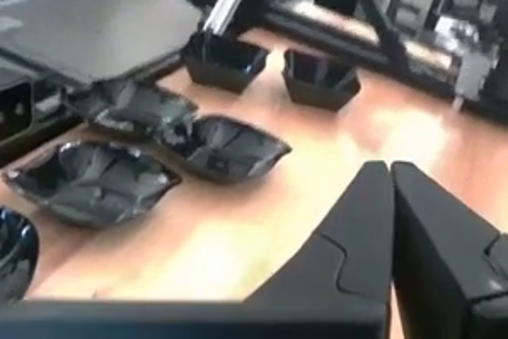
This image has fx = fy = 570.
How long is the glossy black leaf-shaped mini plate seen at column 229, row 152 at its longest point?
Options: 2.5 cm | 8.5 cm | 1.3 cm | 4.6 cm
-> 8.5 cm
Say the depth of the glossy black leaf-shaped mini plate seen at column 229, row 152.
Options: 183.5 cm | 42.3 cm | 88.1 cm
-> 42.3 cm
